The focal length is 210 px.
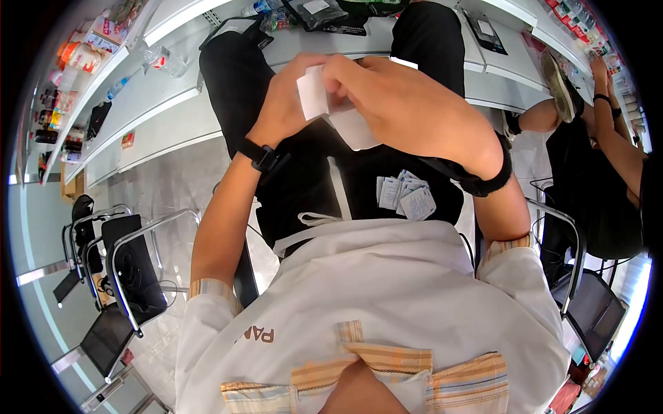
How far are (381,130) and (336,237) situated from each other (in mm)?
178

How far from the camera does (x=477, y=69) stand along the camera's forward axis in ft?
1.58

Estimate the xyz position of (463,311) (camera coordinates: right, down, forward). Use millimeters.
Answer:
(141, 114, 177)

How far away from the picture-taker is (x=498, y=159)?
0.441 feet

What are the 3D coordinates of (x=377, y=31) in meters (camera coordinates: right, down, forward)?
(0.138, -0.541, 0.486)

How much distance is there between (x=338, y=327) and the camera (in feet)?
0.64

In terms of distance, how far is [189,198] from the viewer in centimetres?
102.3

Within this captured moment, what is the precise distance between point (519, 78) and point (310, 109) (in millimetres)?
883

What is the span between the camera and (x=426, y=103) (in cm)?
12.9

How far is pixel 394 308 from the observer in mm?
206

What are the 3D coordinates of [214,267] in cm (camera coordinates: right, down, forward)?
(-18.2, 9.4, 27.8)

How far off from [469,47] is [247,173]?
804mm

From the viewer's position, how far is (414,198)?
319 mm

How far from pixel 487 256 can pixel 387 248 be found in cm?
16.0

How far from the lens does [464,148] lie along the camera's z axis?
0.13 metres

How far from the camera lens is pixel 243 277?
0.34m
